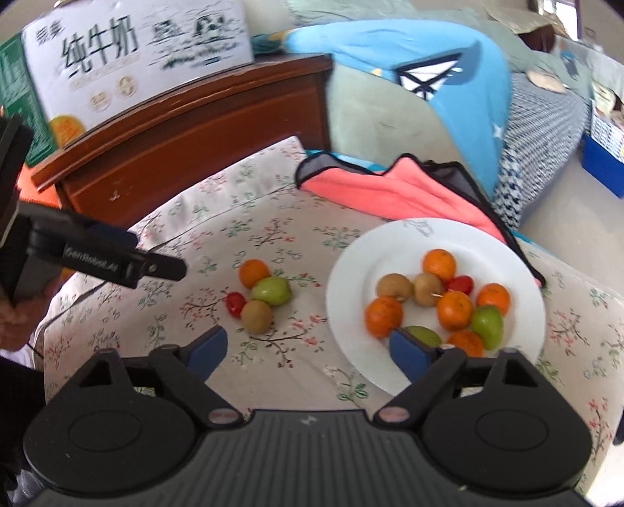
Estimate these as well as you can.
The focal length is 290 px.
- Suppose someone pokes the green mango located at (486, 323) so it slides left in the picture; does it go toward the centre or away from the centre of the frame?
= toward the centre
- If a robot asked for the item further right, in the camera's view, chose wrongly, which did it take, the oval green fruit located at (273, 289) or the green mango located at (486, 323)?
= the oval green fruit
